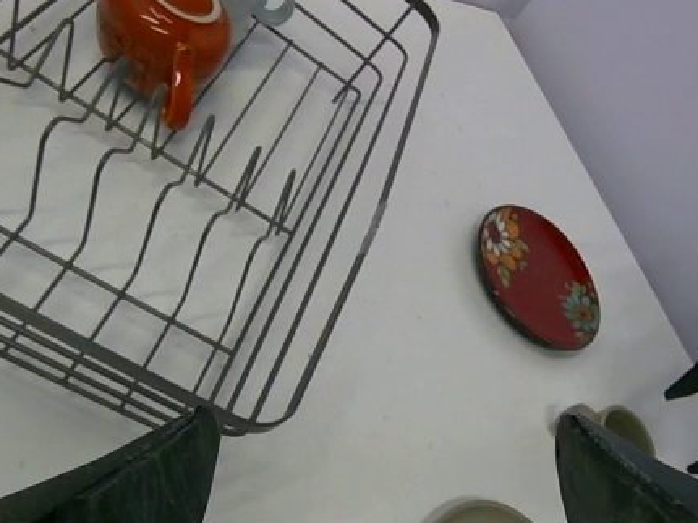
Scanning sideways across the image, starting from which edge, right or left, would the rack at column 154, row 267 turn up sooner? Left
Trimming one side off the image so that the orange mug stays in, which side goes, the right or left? Right
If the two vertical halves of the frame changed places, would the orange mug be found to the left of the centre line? No
